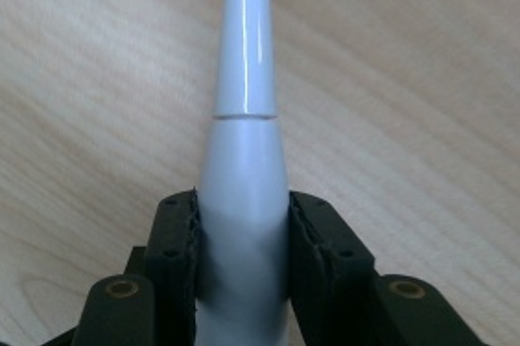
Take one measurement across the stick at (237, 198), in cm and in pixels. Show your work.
Physical size ≈ 2.1 cm
Edges: (198, 198), (288, 199)
Size in the image = √((288 - 198)² + (199 - 198)²) = 90 px
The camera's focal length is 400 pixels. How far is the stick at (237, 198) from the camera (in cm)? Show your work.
Depth = focal length · physical size / size in the image = 400 · 2.1 / 90 = 9.3 cm
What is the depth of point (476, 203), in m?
0.127
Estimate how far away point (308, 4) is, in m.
0.125
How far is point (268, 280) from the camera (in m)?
0.092
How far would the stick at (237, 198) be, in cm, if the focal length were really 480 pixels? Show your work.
Depth = focal length · physical size / size in the image = 480 · 2.1 / 90 = 11.2 cm
